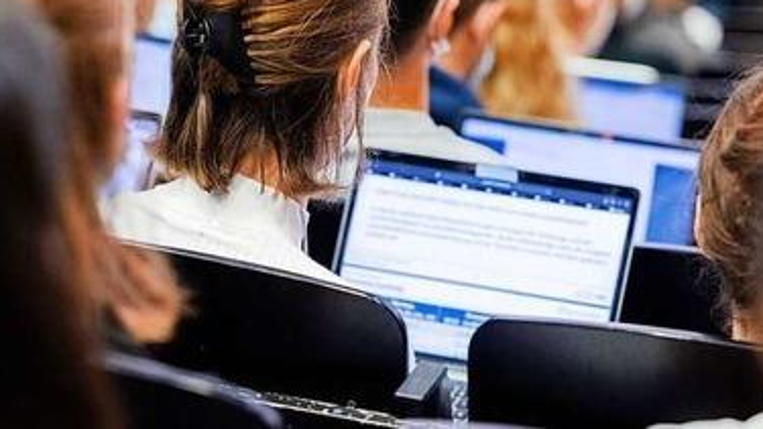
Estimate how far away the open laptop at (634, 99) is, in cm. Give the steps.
Edge pixels: (574, 92), (685, 107)
Actual size ≈ 21.3 cm
Apparent size = sqrt((685 - 574)^2 + (107 - 92)^2) = 112 px
Focal length ≈ 3460 px
Distance = focal length * actual size / apparent size = 3460 * 21.3 / 112 = 658.0 cm
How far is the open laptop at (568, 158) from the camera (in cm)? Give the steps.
Edge pixels: (462, 134), (698, 167)
Actual size ≈ 36.9 cm
Apparent size = sqrt((698 - 462)^2 + (167 - 134)^2) = 238 px
Distance = focal length * actual size / apparent size = 3460 * 36.9 / 238 = 536.4 cm
